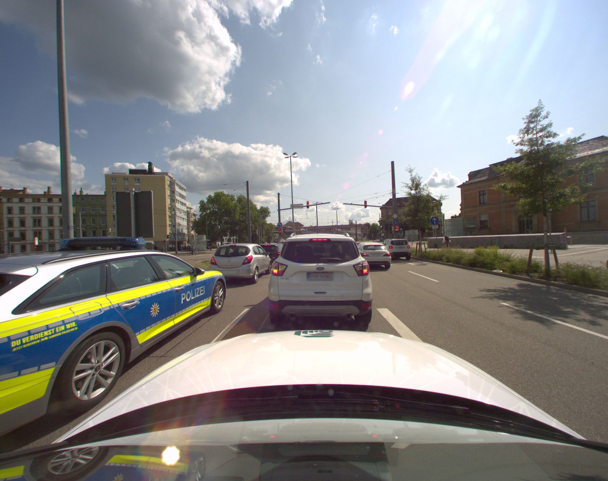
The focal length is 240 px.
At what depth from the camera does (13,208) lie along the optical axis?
6547 centimetres

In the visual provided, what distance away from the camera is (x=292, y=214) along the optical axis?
35.4 meters

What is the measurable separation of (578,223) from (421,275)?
1478 inches

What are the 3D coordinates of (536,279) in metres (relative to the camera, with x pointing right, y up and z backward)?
(7.96, -1.31, -7.86)

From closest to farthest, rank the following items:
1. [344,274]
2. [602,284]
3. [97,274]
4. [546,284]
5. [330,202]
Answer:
[97,274] < [344,274] < [602,284] < [546,284] < [330,202]

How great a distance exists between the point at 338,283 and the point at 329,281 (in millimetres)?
158

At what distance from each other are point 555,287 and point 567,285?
0.32m

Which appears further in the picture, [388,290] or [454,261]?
[454,261]

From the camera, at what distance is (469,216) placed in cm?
4347

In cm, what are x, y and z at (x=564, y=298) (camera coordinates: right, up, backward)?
(644, -142, -566)

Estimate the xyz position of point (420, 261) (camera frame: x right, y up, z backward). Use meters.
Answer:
(8.05, -1.46, -16.18)

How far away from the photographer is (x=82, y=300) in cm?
229

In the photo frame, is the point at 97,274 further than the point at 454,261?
No

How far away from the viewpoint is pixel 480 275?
9.52 m

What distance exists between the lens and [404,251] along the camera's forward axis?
1767 cm

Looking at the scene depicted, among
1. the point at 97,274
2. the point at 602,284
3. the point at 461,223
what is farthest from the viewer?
the point at 461,223

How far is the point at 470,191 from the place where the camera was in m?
43.1

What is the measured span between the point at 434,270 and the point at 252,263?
870cm

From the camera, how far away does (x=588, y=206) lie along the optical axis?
2976 centimetres

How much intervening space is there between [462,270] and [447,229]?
31.8 metres

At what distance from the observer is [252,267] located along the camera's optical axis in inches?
336

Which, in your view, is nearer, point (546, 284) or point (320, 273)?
point (320, 273)

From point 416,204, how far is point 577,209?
29416 mm
